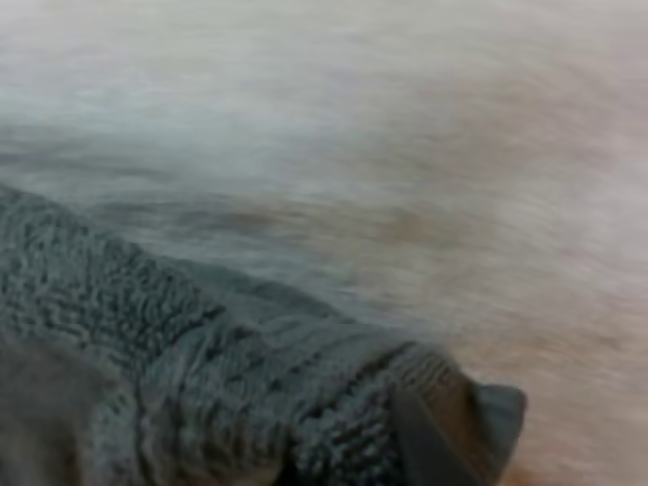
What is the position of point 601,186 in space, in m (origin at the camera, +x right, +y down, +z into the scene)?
(0.108, -0.026, 0.248)

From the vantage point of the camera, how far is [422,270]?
238 millimetres

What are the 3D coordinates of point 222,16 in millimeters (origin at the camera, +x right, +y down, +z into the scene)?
(-44, -95, 251)

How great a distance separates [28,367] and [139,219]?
51 millimetres

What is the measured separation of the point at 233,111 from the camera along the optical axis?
24.7 centimetres

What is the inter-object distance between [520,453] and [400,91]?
5.84 inches

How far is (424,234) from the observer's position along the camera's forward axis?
0.243 metres

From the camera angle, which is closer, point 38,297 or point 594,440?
point 38,297

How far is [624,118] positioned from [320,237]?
0.466 ft

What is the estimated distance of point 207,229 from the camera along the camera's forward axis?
18.5 cm

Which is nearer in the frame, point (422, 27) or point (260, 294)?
point (260, 294)

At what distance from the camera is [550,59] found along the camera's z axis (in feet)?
0.832

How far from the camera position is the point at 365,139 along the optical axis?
247 millimetres

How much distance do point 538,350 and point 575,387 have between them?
0.020m

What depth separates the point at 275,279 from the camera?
18.3 centimetres

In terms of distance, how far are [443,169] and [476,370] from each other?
81mm

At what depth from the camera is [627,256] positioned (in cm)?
24.6

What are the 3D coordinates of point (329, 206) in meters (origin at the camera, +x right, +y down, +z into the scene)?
(-0.001, -0.018, 0.236)

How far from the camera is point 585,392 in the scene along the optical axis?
0.783 feet

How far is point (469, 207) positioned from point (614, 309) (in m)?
0.069

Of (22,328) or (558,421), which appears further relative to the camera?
(558,421)
